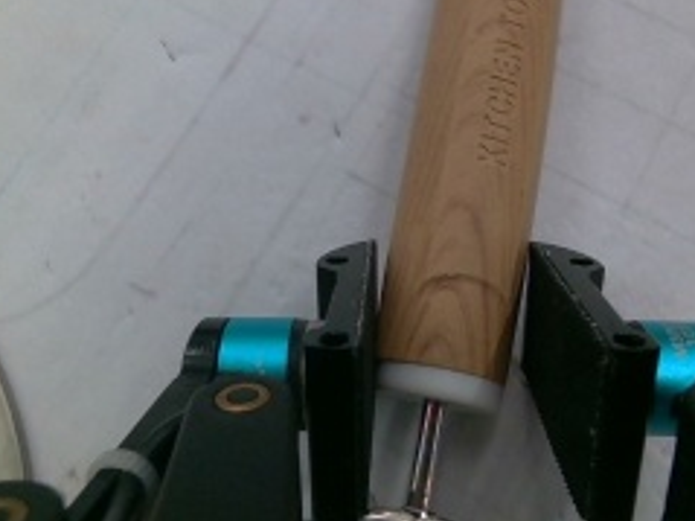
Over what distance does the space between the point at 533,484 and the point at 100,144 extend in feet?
0.329

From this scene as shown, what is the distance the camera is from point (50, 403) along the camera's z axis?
0.113 metres

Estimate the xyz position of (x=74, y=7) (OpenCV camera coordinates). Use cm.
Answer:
(-5.5, -5.1, 13.1)

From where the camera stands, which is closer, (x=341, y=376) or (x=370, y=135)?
(x=341, y=376)

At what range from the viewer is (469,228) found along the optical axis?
0.282 feet

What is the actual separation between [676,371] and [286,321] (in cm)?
4.6

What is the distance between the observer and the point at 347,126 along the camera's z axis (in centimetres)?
12.1

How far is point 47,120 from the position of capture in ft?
0.412

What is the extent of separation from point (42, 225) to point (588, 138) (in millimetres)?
103

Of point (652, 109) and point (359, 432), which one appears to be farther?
point (652, 109)

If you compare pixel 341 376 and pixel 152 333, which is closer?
pixel 341 376

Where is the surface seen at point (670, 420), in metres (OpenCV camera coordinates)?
(0.037, 0.019, 0.070)

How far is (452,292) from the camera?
0.277ft

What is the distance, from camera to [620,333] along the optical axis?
6.9cm

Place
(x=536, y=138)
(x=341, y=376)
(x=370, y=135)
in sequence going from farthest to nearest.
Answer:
(x=370, y=135), (x=536, y=138), (x=341, y=376)

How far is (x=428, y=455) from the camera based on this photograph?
0.286ft

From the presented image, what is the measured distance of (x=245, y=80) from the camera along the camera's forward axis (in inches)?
4.91

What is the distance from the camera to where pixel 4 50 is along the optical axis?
0.130m

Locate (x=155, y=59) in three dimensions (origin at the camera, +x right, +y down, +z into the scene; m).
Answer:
(-0.037, -0.039, 0.127)

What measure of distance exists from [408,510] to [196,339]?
38 millimetres

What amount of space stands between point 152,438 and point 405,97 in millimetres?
79

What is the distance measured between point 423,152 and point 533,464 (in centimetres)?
5.6

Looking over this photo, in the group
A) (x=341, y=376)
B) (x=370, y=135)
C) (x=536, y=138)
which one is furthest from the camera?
(x=370, y=135)
